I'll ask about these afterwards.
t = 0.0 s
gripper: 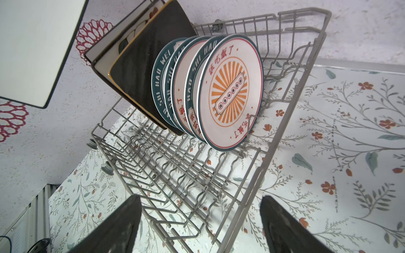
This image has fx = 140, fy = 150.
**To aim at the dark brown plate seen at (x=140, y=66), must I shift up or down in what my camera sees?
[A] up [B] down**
[A]

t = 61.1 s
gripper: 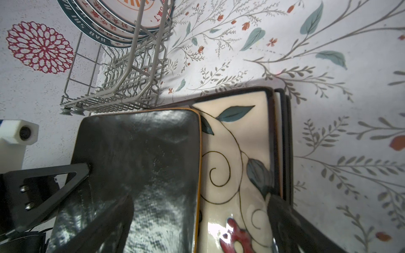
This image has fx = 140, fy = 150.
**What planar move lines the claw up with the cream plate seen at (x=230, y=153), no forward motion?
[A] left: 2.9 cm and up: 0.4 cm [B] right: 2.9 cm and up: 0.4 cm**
[B]

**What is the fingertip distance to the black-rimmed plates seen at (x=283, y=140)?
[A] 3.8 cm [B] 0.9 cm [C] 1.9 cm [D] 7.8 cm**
[D]

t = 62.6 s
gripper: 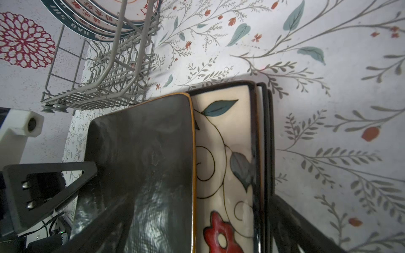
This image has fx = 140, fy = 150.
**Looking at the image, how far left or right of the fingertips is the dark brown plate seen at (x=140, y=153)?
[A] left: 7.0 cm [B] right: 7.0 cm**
[A]

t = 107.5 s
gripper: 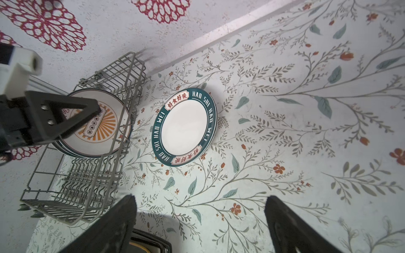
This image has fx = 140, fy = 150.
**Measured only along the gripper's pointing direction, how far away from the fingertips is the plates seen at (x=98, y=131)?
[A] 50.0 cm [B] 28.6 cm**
[B]

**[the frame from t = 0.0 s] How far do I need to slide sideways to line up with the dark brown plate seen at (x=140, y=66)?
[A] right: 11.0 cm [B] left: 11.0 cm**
[B]

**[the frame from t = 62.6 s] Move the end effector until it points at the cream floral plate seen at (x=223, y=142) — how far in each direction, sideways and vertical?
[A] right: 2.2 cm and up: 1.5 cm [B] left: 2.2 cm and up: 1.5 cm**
[A]

